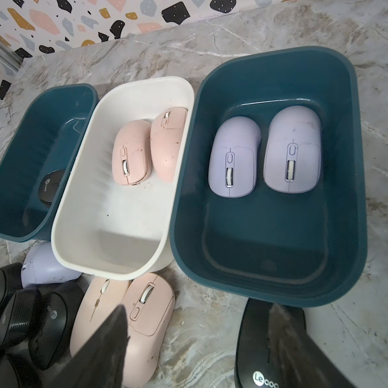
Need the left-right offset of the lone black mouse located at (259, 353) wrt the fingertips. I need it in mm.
Right: 52 mm.
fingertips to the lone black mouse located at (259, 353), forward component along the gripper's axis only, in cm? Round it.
Roughly 5 cm.
